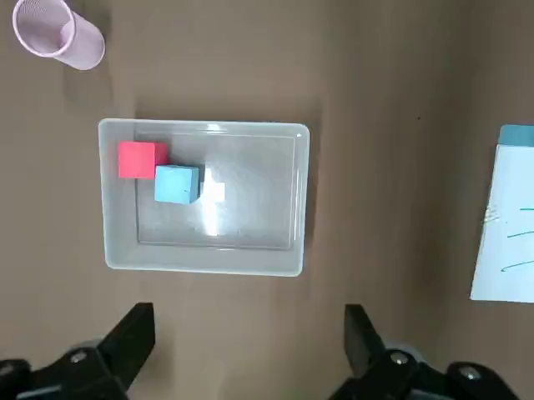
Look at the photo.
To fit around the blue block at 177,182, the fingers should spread 71 mm.
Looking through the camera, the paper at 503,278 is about 622 mm away.
